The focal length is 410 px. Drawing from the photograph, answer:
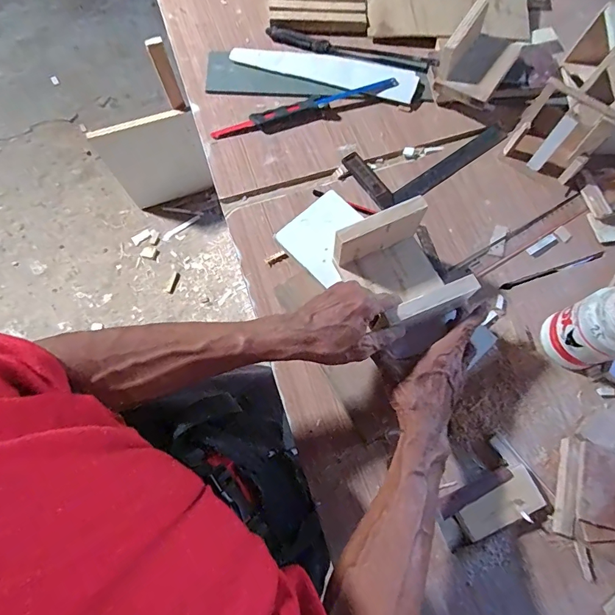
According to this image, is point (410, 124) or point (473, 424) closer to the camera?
point (473, 424)

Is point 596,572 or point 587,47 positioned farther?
point 587,47

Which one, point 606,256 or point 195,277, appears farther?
point 195,277

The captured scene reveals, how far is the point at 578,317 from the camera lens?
0.471m

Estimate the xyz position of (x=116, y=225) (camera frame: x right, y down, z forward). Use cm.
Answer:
(-67.0, -28.6, 146.1)

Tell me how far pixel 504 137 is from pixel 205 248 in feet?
3.349

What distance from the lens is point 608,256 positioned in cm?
58.5

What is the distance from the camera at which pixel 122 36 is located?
1.672 metres

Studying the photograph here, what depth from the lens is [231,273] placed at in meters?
1.385

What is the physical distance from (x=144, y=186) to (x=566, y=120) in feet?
4.484

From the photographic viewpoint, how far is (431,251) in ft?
1.934

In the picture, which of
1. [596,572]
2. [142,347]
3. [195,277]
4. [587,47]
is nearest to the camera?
[142,347]

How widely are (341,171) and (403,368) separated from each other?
0.337 meters

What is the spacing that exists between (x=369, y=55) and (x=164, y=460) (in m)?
0.699

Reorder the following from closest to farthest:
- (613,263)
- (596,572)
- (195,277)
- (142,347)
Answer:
(142,347) < (596,572) < (613,263) < (195,277)

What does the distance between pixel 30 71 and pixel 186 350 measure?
1916 mm

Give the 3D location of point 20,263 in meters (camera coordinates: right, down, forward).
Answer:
(-0.981, -0.151, 1.430)

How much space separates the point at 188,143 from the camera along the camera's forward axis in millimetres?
1440

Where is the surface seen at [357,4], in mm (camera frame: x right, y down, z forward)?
(88, -525, 712)

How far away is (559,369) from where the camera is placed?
0.533 meters

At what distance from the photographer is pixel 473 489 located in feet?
1.531

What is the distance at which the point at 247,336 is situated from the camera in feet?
1.237

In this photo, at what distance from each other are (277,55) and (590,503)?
78.7 cm
